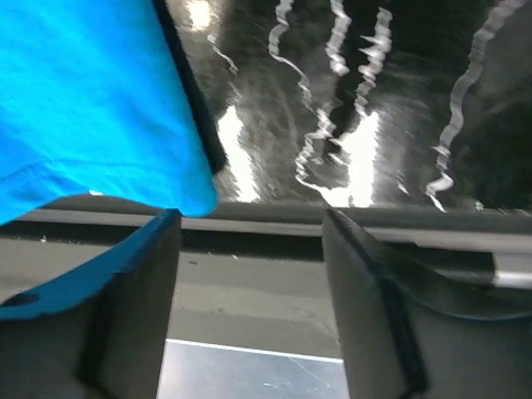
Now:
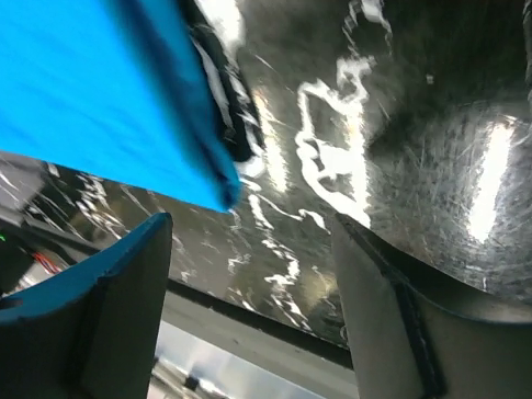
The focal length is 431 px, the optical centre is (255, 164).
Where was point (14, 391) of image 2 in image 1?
on the gripper
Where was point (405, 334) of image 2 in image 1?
on the gripper
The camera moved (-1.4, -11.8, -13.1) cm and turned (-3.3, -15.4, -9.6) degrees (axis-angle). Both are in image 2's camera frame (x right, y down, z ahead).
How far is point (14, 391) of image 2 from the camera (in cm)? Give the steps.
Same point in image 1: it moves with the camera, so can't triangulate
Estimated depth ≈ 5.7 cm
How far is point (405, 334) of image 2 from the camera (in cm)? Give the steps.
Same point in image 1: it moves with the camera, so can't triangulate
Estimated depth ≈ 7.6 cm
